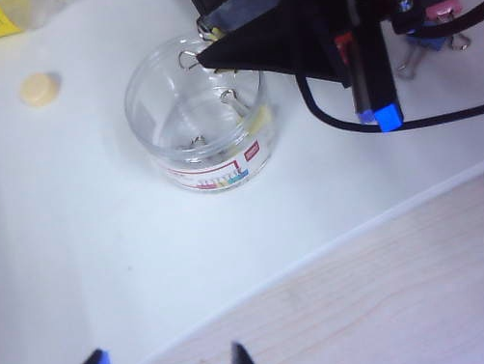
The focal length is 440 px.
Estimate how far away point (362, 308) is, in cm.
33.1
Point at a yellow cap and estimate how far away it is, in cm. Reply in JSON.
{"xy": [39, 91], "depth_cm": 41.5}
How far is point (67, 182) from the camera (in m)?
0.378
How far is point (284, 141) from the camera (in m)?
0.340
